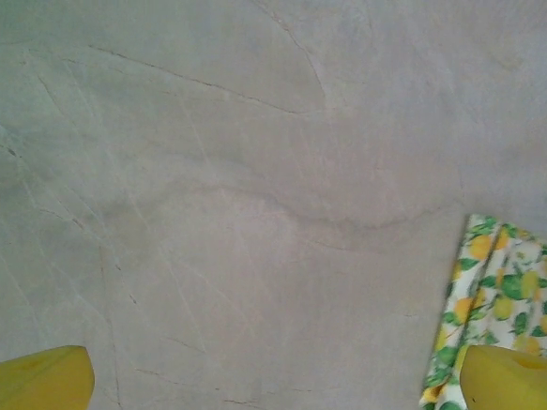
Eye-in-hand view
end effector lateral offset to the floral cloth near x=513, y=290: right 0.20m
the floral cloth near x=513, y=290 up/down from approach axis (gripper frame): down 0.11m
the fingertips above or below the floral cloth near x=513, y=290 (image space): below
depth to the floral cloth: 0.31m
